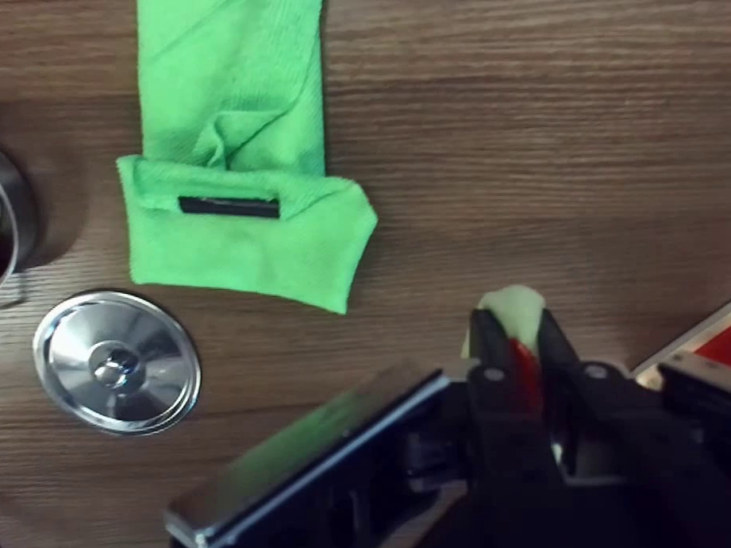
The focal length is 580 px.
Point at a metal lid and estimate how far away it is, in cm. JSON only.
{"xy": [115, 358], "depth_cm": 34.9}
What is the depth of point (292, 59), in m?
0.282
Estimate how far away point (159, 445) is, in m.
0.377
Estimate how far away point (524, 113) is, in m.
0.304
